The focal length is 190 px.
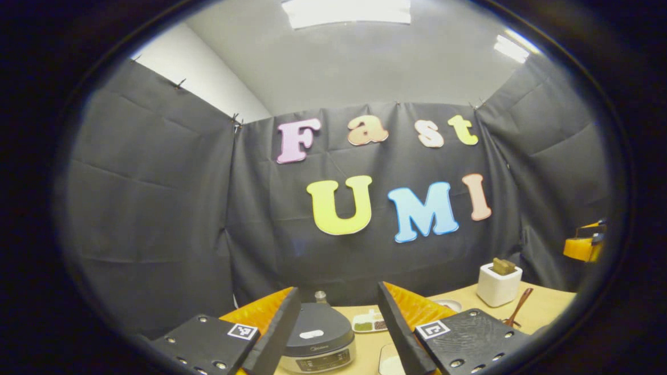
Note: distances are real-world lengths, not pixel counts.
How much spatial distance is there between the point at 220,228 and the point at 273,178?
0.494 meters

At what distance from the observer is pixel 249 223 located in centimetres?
97.8

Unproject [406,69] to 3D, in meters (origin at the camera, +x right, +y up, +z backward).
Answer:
(0.972, 1.837, -1.830)

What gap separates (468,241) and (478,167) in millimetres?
546

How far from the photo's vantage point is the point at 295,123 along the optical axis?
121.4 cm

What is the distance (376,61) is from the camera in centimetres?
178.4

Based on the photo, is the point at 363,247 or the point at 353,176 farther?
the point at 353,176

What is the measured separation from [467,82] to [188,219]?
3.503 m

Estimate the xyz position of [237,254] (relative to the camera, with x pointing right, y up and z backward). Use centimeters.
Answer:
(-57.9, -44.6, -91.1)

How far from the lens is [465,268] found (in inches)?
28.90

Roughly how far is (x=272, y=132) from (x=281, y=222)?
735 millimetres

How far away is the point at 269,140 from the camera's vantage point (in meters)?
1.190

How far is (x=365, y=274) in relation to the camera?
2.716 feet

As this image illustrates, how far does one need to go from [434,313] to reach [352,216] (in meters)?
0.859

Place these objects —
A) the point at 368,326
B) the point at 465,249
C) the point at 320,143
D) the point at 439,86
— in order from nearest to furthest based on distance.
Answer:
the point at 368,326
the point at 465,249
the point at 320,143
the point at 439,86

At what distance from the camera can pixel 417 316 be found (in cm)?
7.8

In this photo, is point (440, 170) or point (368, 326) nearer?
point (368, 326)

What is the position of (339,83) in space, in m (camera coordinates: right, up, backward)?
(0.078, 1.774, -2.314)

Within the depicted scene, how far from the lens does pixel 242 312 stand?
0.085 metres

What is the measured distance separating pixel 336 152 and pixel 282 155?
1.149 feet

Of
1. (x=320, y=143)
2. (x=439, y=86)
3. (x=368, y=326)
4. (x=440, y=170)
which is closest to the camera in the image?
(x=368, y=326)

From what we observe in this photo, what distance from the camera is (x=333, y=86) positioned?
7.876ft

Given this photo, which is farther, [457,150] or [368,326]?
[457,150]
